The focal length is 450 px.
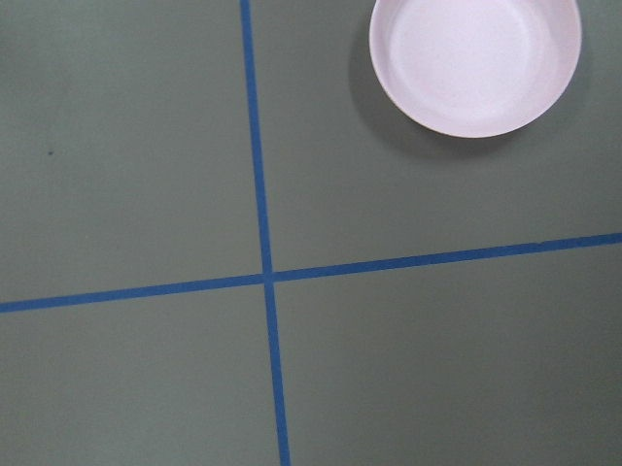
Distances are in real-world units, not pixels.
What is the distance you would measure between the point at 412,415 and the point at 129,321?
297mm

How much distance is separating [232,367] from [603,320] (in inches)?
14.35

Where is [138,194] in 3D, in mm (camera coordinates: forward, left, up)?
(465, 178, 42)

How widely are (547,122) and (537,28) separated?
0.312 feet

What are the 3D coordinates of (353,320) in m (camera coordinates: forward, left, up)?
(0.447, -0.042, -0.085)

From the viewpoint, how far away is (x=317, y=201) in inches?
17.93

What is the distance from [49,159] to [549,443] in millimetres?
577

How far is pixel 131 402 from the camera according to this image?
0.453 m

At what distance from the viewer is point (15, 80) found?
47.6cm

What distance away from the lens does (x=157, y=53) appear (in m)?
0.472

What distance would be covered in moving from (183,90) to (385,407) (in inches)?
14.97

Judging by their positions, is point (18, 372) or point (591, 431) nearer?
point (591, 431)

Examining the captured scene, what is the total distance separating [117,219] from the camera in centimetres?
46.4

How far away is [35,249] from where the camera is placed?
467 millimetres

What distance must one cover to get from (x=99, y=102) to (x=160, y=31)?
98 mm

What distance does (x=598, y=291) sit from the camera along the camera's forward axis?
437 mm

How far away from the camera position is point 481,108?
0.449 m

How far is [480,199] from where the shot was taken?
1.468ft

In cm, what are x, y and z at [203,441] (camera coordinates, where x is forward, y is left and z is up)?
(44.8, 10.7, -20.5)
